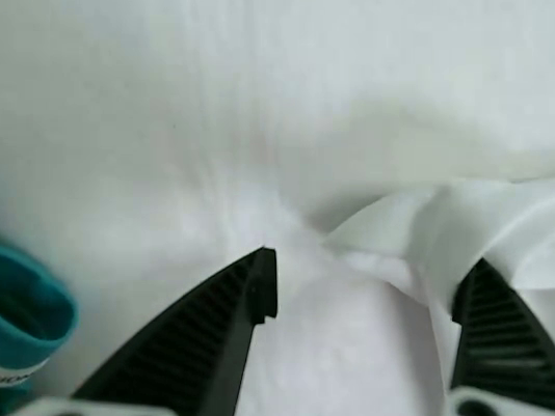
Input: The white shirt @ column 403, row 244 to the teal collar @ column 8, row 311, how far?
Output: Around 121 mm.
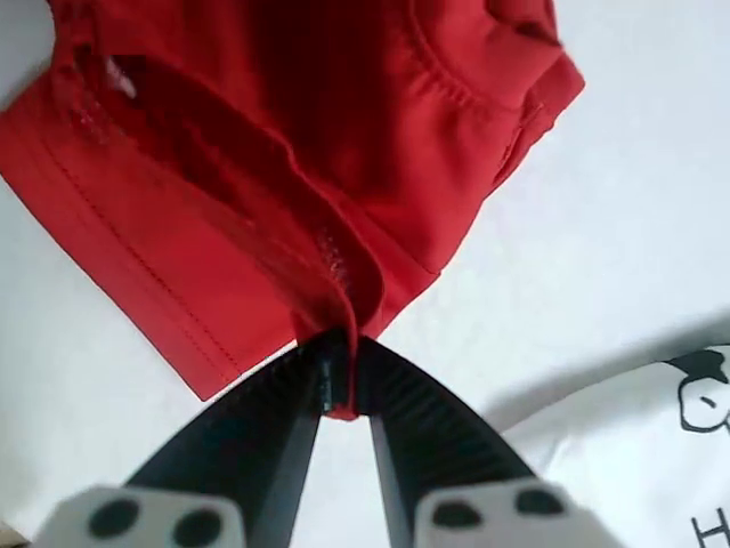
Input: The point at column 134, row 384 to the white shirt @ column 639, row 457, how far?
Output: Around 200 mm.
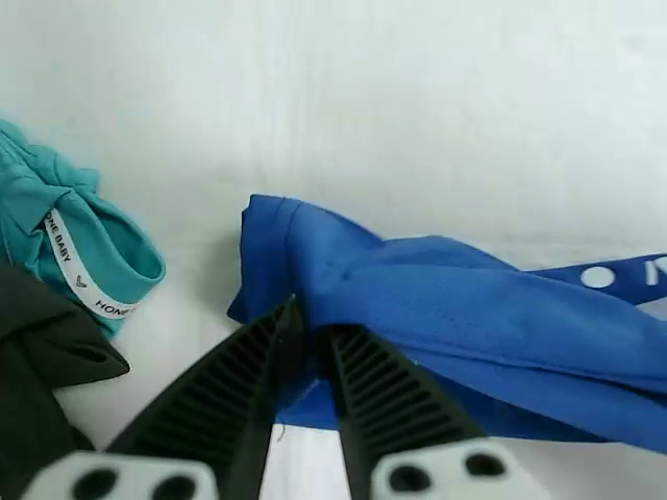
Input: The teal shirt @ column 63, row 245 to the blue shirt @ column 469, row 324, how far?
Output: Around 161 mm.
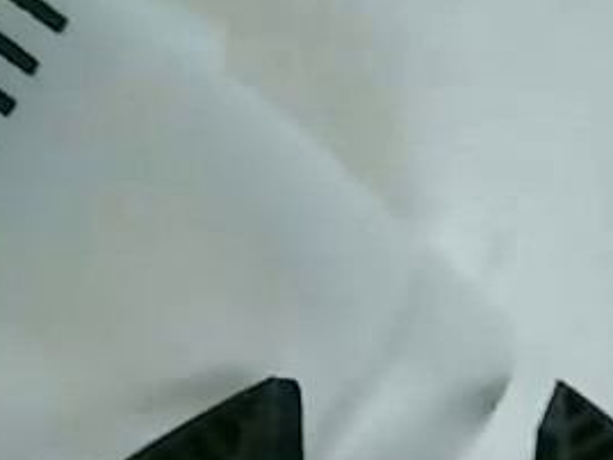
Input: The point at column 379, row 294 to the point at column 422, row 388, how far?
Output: Around 19 mm.
